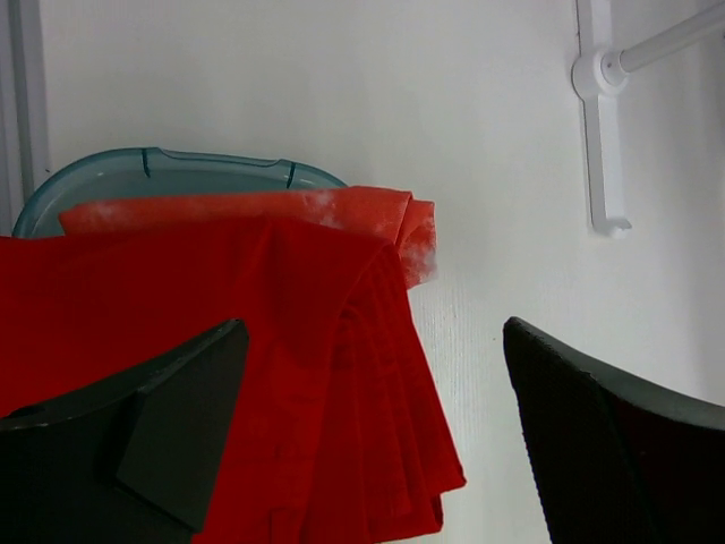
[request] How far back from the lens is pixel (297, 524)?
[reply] 32.6 cm
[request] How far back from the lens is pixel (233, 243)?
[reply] 25.4 cm
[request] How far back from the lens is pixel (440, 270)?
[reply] 44.6 cm
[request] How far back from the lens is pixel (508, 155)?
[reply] 47.2 cm
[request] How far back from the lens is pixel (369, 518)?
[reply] 31.1 cm
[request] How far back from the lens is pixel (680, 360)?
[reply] 53.1 cm
